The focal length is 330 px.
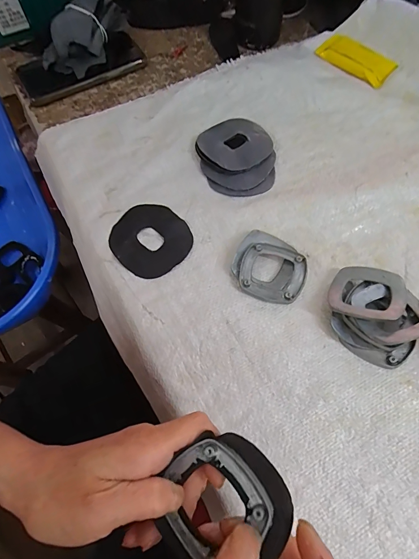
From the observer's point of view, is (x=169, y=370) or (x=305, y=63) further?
(x=305, y=63)

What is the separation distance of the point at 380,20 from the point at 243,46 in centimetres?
18.5

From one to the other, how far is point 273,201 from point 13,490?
327 millimetres

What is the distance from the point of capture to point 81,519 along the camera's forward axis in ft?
0.536

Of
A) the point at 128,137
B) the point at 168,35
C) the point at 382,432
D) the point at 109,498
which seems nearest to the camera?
the point at 109,498

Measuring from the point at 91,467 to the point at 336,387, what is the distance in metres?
0.205

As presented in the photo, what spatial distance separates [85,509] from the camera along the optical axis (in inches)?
6.47

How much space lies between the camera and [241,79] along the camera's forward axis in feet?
1.488

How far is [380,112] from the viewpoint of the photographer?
0.424 meters

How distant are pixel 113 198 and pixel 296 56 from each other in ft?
1.077

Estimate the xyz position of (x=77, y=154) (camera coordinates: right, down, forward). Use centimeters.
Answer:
(-15.5, -14.6, 39.7)

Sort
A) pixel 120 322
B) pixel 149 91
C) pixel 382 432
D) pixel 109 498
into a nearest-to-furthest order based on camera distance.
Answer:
1. pixel 109 498
2. pixel 382 432
3. pixel 120 322
4. pixel 149 91

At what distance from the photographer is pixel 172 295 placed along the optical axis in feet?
1.052

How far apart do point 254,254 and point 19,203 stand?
563 millimetres

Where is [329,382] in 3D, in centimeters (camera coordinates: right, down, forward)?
(10.4, 8.9, 28.7)

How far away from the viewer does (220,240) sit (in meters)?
0.349

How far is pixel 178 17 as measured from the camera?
53.3cm

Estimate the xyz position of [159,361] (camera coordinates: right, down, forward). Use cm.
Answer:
(-4.4, 7.3, 29.4)

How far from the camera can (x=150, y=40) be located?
50.6 cm

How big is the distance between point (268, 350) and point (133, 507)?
0.168 meters

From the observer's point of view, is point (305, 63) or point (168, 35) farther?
point (168, 35)

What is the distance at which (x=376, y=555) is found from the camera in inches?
9.25

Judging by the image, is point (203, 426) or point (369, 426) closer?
point (203, 426)
